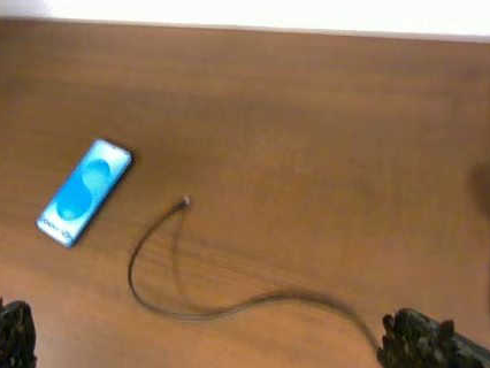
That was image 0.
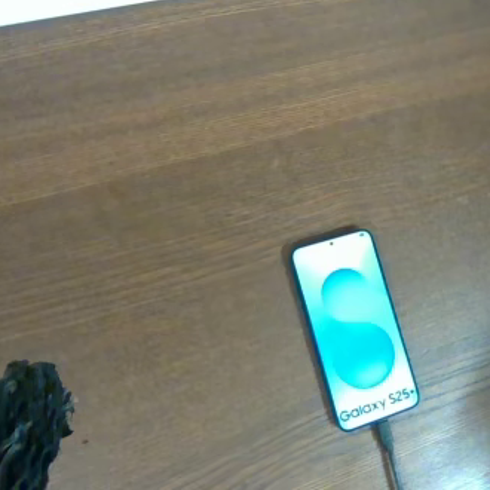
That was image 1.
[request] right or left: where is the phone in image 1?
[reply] right
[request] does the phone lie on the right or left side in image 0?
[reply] left
